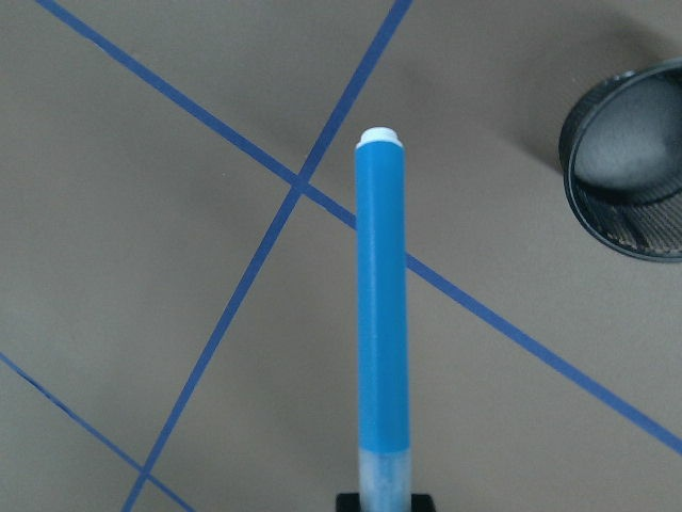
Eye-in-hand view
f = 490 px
The depth of the blue pen seen at column 383, row 321 is 14.0 cm.
Depth-wise, point column 314, row 221 exceeds point column 627, row 62 by 10.0 cm.
The distance from the camera to point column 41, row 192 comes out to 47.5 cm.
The straight-line distance between the blue pen seen at column 383, row 321 and point column 328, row 211 is 24.8 cm.
